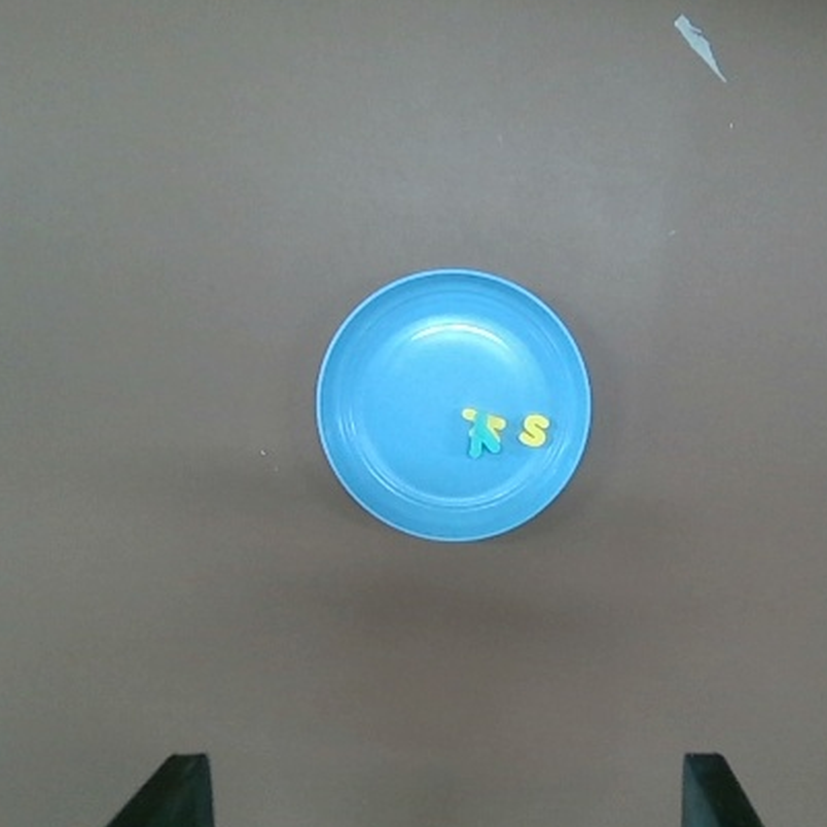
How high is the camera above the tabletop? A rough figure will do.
24 inches.
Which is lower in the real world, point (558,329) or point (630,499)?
Point (630,499).
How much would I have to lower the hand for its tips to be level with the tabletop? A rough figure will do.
18 inches.
